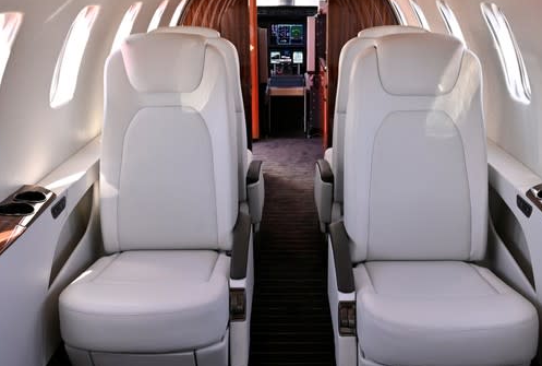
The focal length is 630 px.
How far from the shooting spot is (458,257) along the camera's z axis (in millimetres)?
3175

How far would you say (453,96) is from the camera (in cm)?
302

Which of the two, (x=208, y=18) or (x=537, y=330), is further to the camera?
(x=208, y=18)

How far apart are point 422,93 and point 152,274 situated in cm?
154

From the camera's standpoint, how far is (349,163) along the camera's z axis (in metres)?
3.09

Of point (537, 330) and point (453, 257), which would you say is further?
point (453, 257)

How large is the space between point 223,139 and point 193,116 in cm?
19

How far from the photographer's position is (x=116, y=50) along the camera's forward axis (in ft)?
10.4

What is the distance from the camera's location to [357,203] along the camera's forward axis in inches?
122

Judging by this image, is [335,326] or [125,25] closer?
[335,326]

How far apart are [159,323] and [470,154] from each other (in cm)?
165

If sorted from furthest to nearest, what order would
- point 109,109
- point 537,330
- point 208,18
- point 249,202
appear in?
point 208,18
point 249,202
point 109,109
point 537,330

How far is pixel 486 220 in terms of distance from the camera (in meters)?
3.20

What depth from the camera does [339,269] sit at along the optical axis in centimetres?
289

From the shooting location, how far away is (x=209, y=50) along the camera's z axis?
10.3ft

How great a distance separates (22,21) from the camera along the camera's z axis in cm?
303

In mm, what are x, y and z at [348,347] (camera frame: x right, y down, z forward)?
(336, 710, 2791)

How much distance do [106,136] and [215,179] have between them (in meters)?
0.59

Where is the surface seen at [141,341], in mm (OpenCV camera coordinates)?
(-539, 656, 2693)

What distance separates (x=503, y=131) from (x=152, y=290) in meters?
2.93

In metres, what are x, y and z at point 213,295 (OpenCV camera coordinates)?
(-0.25, 0.48, 2.76)

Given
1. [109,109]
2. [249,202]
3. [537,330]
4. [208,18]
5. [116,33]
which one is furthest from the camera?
[208,18]

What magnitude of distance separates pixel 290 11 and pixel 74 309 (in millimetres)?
10613
